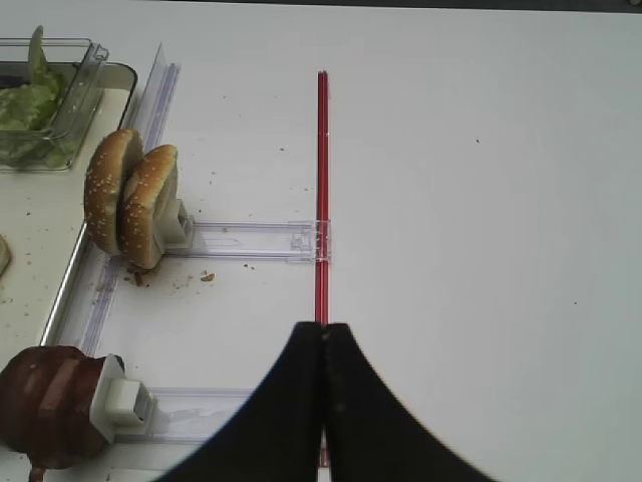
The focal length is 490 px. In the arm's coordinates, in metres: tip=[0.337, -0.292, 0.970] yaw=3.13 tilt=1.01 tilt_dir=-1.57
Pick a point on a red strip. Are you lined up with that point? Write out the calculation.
Red strip: pixel (321, 190)
Spot straight below the gripper: below the picture
Error right in the picture ≈ -0.003 m
Error up in the picture ≈ 0.211 m
Picture right, in the arm's axes = (cos(yaw), sin(yaw)) = (cos(3.13), sin(3.13)) = (-1.000, 0.012)
Picture up, in the arm's axes = (-sin(yaw), cos(yaw)) = (-0.012, -1.000)
Move = error right × picture right + error up × picture up = -0.003 × (-1.000, 0.012) + 0.211 × (-0.012, -1.000) = (0.000, -0.211) m
Goal = tip + move = (0.337, -0.292) + (0.000, -0.211) = (0.337, -0.503) m
Length of the move = √(0.000² + (-0.211)²) = 0.211 m
Lined up (within 0.02 m)? 0.211 ≥ 0.02, so no
